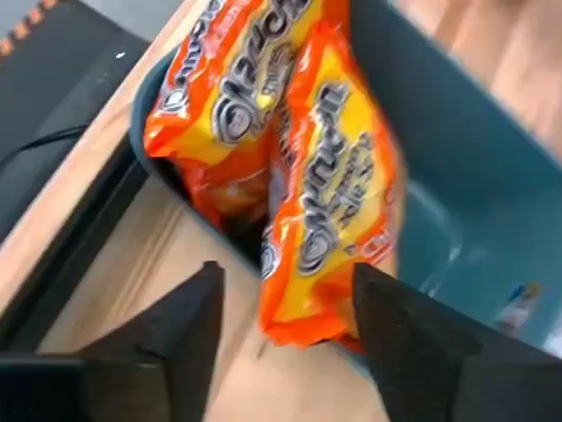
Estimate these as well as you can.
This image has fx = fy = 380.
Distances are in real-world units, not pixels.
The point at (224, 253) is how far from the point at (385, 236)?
About 9.8 cm
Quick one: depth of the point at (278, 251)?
About 13.5 cm
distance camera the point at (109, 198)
About 20.0 cm
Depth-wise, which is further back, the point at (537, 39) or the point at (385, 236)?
The point at (537, 39)
